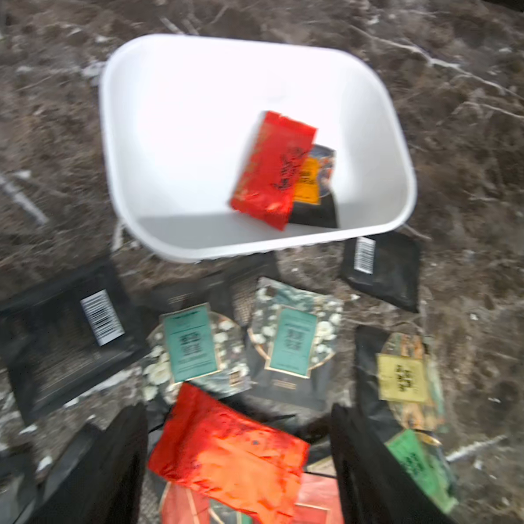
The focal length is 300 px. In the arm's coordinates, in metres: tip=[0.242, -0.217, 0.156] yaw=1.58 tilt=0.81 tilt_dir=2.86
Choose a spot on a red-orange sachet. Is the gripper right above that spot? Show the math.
Red-orange sachet: at (237, 461)
Going straight down, the gripper lands at: (192, 380)
Gap right in the image ~ 0.031 m
Gap up in the image ~ -0.048 m
Image right, in the arm's axes = (cos(yaw), sin(yaw)) = (cos(1.58), sin(1.58)) = (-0.009, 1.000)
Image up, in the arm's axes = (-sin(yaw), cos(yaw)) = (-1.000, -0.009)
Move = gap right * image right + gap up * image up = 0.031 * (-0.009, 1.000) + (-0.048) * (-1.000, -0.009) = (0.048, 0.031) m
Target = tip + move = (0.242, -0.217) + (0.048, 0.031) = (0.290, -0.186) m
Length of the move = sqrt(0.048**2 + 0.031**2) = 0.057 m
Lined up (within 0.02 m)? 0.057 >= 0.02, so no
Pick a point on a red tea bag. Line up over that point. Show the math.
Red tea bag: at (263, 197)
Going straight down, the gripper lands at: (192, 380)
Gap right in the image ~ 0.052 m
Gap up in the image ~ 0.141 m
Image right, in the arm's axes = (cos(yaw), sin(yaw)) = (cos(1.58), sin(1.58)) = (-0.009, 1.000)
Image up, in the arm's axes = (-sin(yaw), cos(yaw)) = (-1.000, -0.009)
Move = gap right * image right + gap up * image up = 0.052 * (-0.009, 1.000) + 0.141 * (-1.000, -0.009) = (-0.141, 0.051) m
Target = tip + move = (0.242, -0.217) + (-0.141, 0.051) = (0.101, -0.166) m
Length of the move = sqrt((-0.141)**2 + 0.051**2) = 0.150 m
Lined up before the move (within 0.02 m)? 0.150 >= 0.02, so no
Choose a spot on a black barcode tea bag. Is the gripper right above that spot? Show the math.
Black barcode tea bag: at (64, 332)
Going straight down, the gripper lands at: (192, 380)
Gap right in the image ~ -0.092 m
Gap up in the image ~ 0.031 m
Image right, in the arm's axes = (cos(yaw), sin(yaw)) = (cos(1.58), sin(1.58)) = (-0.009, 1.000)
Image up, in the arm's axes = (-sin(yaw), cos(yaw)) = (-1.000, -0.009)
Move = gap right * image right + gap up * image up = -0.092 * (-0.009, 1.000) + 0.031 * (-1.000, -0.009) = (-0.030, -0.092) m
Target = tip + move = (0.242, -0.217) + (-0.030, -0.092) = (0.212, -0.309) m
Length of the move = sqrt((-0.030)**2 + (-0.092)**2) = 0.097 m
Lined up (within 0.02 m)? 0.097 >= 0.02, so no
